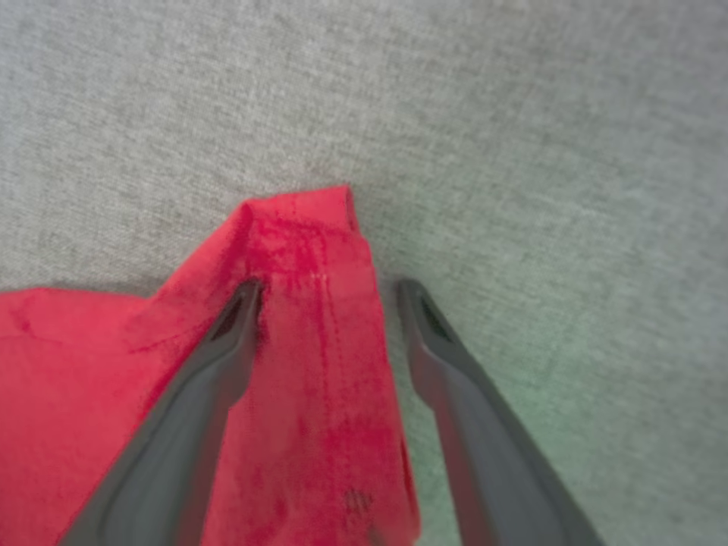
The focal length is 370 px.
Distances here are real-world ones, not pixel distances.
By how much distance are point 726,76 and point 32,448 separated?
0.681ft

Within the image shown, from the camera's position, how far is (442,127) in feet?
0.272

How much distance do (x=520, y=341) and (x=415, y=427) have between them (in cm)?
3.5

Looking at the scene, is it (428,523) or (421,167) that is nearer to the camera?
(421,167)

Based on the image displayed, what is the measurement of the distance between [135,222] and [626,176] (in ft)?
0.380

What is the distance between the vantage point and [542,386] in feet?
0.313

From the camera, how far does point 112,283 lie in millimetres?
95

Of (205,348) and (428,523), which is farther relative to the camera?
(428,523)

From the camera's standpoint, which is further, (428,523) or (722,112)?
(428,523)

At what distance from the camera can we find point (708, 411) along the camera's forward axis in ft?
0.313

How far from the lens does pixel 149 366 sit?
100mm

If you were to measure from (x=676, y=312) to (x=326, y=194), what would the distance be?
8.4 cm

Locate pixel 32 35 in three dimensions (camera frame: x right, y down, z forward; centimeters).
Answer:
(-8.4, -6.1, 8.2)

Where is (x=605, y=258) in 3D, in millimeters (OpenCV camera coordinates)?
(54, -3, 88)

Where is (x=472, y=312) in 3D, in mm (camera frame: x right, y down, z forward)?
(26, 9, 92)

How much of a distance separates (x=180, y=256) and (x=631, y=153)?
106 millimetres

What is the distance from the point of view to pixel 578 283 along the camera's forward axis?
0.089m

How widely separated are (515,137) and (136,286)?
101mm

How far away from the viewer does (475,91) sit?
0.267 feet

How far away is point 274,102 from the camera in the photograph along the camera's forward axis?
0.083 metres

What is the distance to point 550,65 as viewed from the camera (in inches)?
3.15
